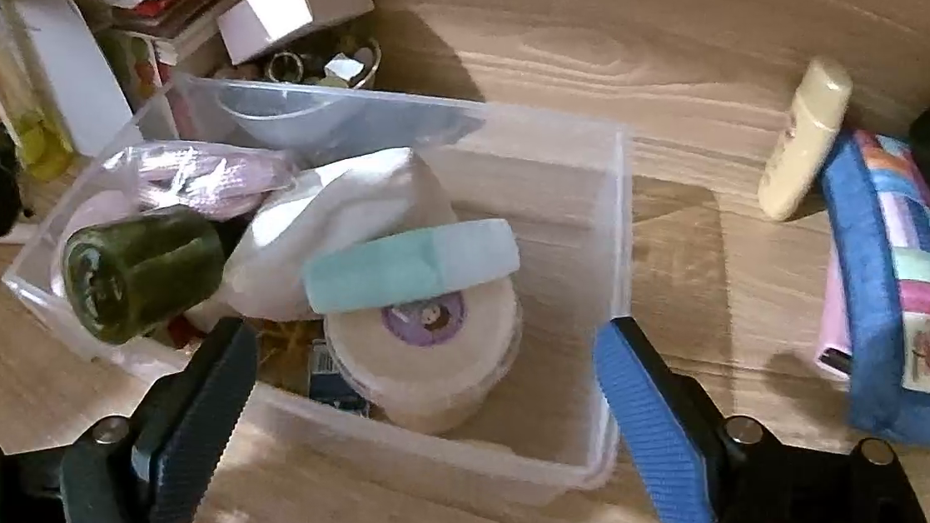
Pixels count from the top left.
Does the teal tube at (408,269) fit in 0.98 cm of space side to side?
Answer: no
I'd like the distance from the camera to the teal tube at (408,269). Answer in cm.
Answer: It's about 16.2 cm away.
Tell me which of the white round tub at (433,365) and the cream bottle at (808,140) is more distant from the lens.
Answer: That would be the cream bottle.
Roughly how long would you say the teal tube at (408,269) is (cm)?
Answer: That's around 7.1 cm.
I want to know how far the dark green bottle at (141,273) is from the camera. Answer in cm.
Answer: Somewhere near 14.4 cm.
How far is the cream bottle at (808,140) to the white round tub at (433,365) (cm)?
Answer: Close to 22.5 cm.
